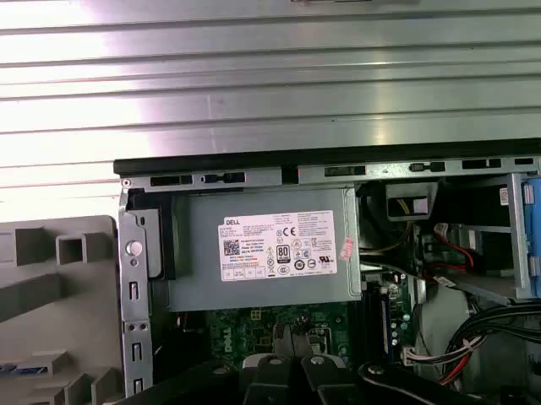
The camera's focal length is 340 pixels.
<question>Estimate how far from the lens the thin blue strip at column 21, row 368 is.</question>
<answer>It's about 34.1 centimetres away.</answer>
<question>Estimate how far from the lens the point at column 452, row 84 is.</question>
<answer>It's about 38.9 centimetres away.</answer>
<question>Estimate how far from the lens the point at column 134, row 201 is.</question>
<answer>It's about 21.2 centimetres away.</answer>
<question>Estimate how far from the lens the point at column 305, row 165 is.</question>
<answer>It's about 21.6 centimetres away.</answer>
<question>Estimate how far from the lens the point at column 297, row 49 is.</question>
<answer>It's about 38.7 centimetres away.</answer>
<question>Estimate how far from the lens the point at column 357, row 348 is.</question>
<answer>It's about 36.1 centimetres away.</answer>
